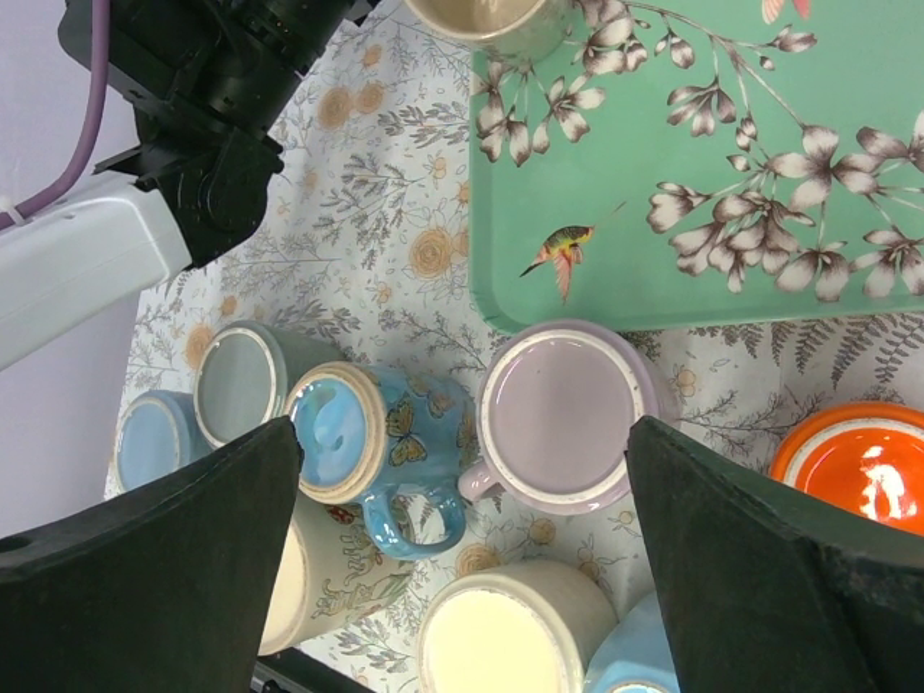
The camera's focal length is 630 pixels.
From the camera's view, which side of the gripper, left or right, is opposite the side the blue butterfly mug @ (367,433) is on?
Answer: Right
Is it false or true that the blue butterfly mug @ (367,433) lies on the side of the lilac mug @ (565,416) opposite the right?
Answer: True
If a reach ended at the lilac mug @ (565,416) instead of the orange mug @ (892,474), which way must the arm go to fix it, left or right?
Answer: Right
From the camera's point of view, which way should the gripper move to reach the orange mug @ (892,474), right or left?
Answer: Right
